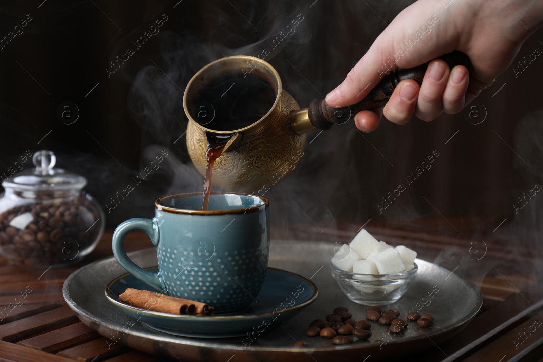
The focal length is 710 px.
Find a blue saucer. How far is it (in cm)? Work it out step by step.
Location: (238, 323)
Edges: (109, 301), (316, 297)
Size in the image = sqrt((316 - 109)**2 + (301 - 297)**2) = 207 px
True size ~ 13.3 cm
Depth = focal length * true size / size in the image = 710 * 13.3 / 207 = 45.6 cm
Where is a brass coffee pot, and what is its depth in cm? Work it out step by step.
Location: (276, 127)
Edges: (187, 146), (467, 64)
Size in the image = sqrt((467 - 187)**2 + (146 - 64)**2) = 292 px
True size ~ 23.0 cm
Depth = focal length * true size / size in the image = 710 * 23.0 / 292 = 55.9 cm
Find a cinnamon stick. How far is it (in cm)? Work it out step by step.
Location: (164, 303)
Edges: (120, 295), (213, 312)
Size in the image = sqrt((213 - 120)**2 + (312 - 295)**2) = 95 px
True size ~ 6.2 cm
Depth = focal length * true size / size in the image = 710 * 6.2 / 95 = 46.3 cm
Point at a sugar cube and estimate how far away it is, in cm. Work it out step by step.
Location: (389, 261)
Edges: (373, 259), (404, 265)
Size in the image = sqrt((404 - 373)**2 + (265 - 259)**2) = 32 px
True size ~ 2.4 cm
Depth = focal length * true size / size in the image = 710 * 2.4 / 32 = 53.2 cm
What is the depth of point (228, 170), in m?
0.561
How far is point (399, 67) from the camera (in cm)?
56.1
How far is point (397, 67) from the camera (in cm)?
56.2
